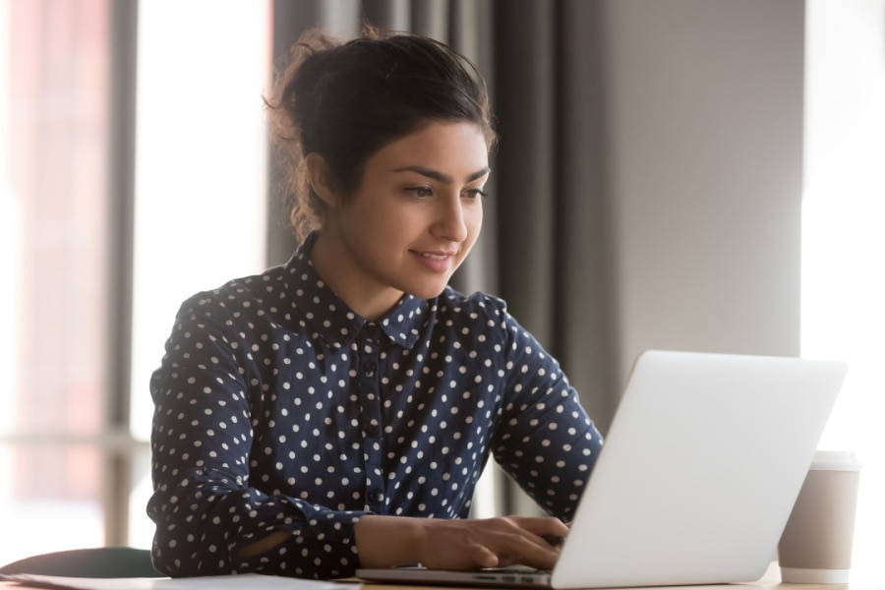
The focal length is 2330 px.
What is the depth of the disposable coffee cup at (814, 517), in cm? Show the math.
Edges: (825, 450), (811, 583)
Real size ~ 12.4 cm
Size in pixels = sqrt((825 - 811)**2 + (583 - 450)**2) = 134 px
Distance = focal length * real size / size in pixels = 2330 * 12.4 / 134 = 215.6 cm
